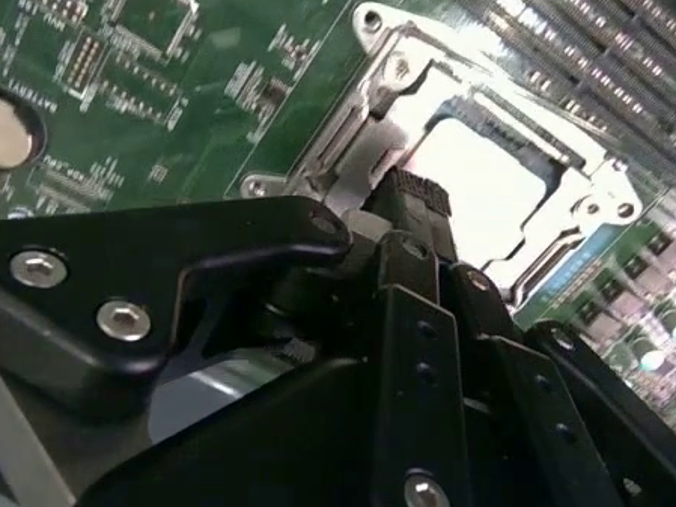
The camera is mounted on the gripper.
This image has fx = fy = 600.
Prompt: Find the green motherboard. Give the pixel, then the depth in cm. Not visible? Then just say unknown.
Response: 158,48, 15.6 cm

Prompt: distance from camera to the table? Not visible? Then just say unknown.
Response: unknown

